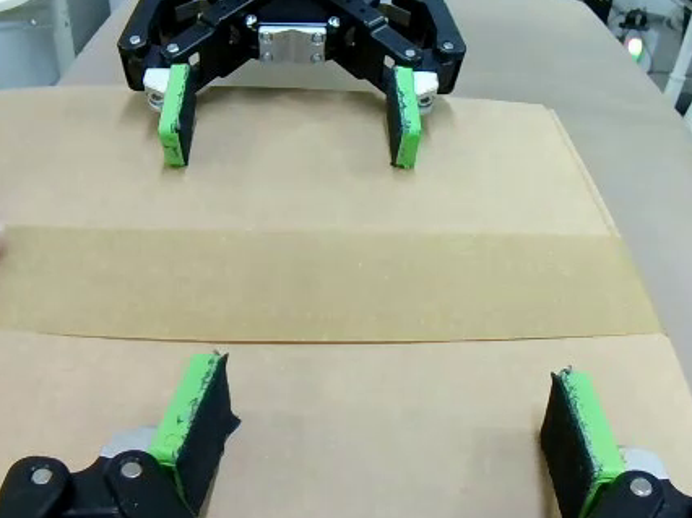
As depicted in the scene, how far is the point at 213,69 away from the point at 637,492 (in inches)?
9.16

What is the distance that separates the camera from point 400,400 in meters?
0.159

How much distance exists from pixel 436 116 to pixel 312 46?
2.56 inches

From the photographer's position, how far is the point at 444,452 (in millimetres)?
140

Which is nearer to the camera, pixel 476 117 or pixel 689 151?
pixel 476 117

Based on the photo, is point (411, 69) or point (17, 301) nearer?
point (17, 301)

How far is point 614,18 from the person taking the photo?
69.57 inches

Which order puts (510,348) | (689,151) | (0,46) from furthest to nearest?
(0,46) > (689,151) > (510,348)

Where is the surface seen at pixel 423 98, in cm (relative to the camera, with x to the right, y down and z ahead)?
(3.2, -6.7, 23.8)

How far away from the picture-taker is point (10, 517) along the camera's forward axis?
0.255ft

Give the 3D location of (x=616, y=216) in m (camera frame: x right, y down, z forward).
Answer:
(0.194, -0.029, 0.391)

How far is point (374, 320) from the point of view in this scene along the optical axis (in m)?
0.179

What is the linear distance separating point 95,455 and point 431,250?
0.414 ft

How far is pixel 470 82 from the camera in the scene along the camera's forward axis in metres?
0.508

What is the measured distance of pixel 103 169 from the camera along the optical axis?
0.739ft

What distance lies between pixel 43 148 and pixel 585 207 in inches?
9.16

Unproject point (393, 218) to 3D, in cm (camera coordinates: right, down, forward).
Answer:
(1.7, -1.5, 21.2)

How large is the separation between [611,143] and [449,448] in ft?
1.312

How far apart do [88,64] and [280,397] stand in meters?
0.472

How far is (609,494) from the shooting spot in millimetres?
92

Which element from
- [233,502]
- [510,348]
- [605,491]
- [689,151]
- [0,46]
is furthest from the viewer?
[0,46]

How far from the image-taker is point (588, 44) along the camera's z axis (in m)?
0.598

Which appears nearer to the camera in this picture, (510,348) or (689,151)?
(510,348)
